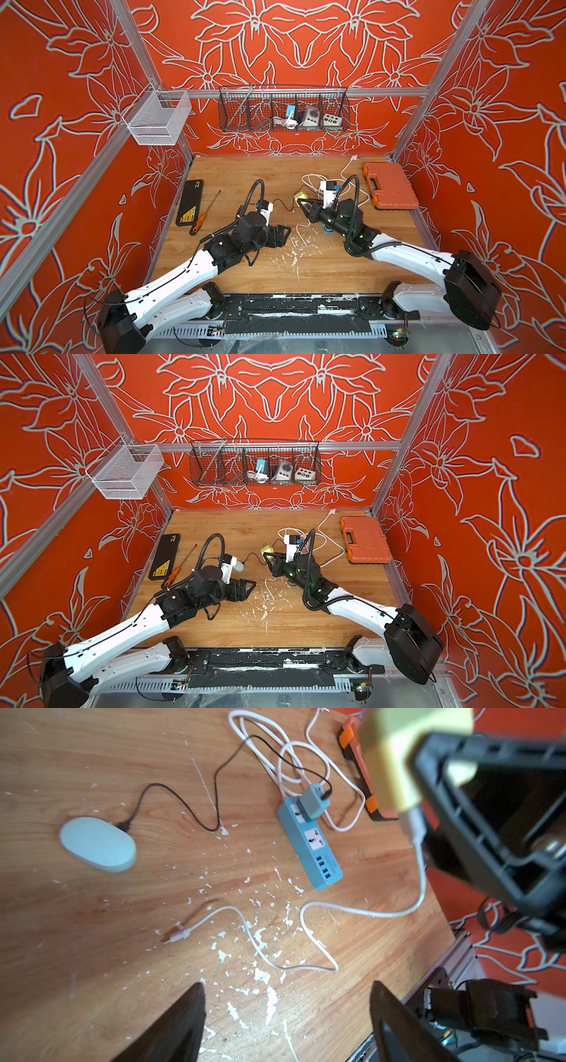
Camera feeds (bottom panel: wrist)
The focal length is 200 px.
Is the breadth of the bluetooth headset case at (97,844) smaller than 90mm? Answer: yep
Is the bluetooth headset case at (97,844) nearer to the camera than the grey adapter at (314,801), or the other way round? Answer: the bluetooth headset case
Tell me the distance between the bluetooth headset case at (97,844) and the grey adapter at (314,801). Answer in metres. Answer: ~0.271m
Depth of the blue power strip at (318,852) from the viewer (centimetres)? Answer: ~33.7cm
